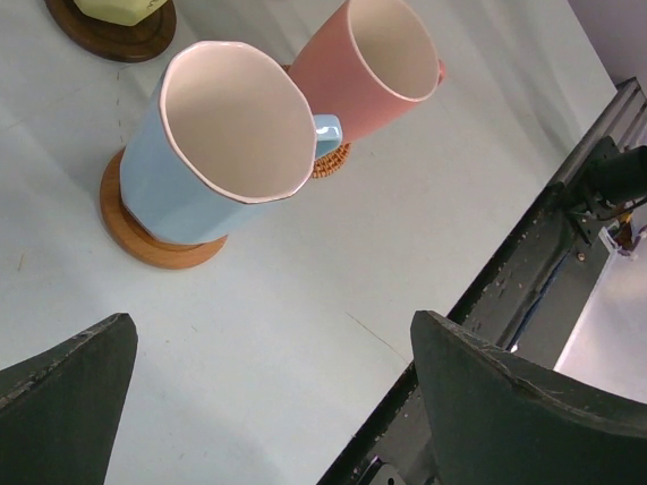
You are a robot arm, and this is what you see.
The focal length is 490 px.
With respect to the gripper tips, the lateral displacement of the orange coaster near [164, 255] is 7 centimetres to the left.
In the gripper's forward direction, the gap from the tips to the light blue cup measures 14 centimetres.
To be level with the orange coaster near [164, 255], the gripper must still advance 12 centimetres.
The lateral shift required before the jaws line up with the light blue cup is 2 centimetres to the left.
